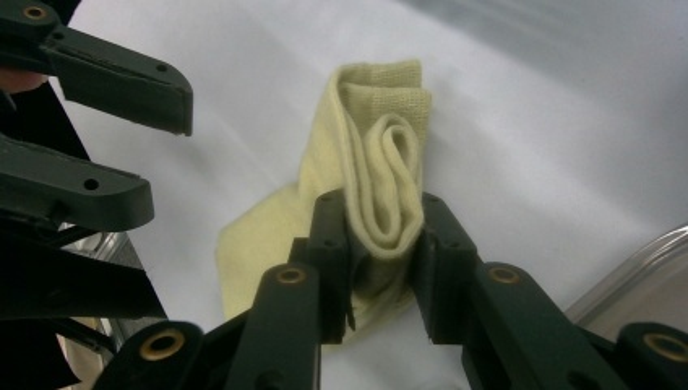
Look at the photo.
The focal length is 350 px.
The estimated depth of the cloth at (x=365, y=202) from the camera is 8.1 centimeters.
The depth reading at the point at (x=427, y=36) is 12.6 centimeters.
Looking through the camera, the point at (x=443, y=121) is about 11.6 centimeters away.
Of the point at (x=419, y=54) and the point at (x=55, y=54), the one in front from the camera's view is the point at (x=55, y=54).
